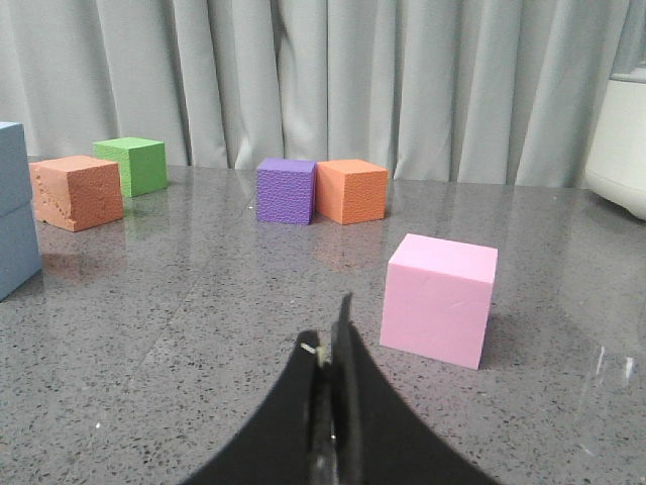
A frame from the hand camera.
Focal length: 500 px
nearer item, the spot at 164,220 vs the spot at 430,431 - the spot at 430,431
depth of the spot at 19,49 - 74.2 cm
distance camera to the spot at 42,377 - 28.0 cm
closest to lens, the spot at 389,221 or the spot at 583,415 - the spot at 583,415
